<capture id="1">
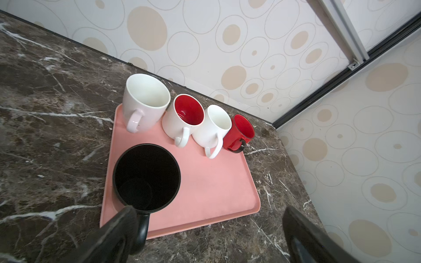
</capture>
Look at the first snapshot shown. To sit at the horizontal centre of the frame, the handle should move right.
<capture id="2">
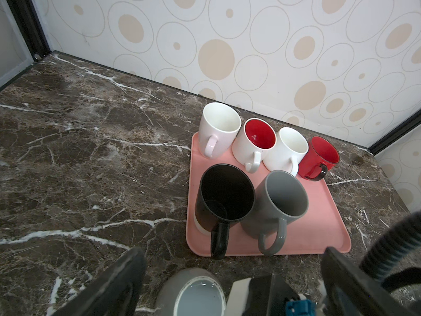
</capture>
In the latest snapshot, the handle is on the right.
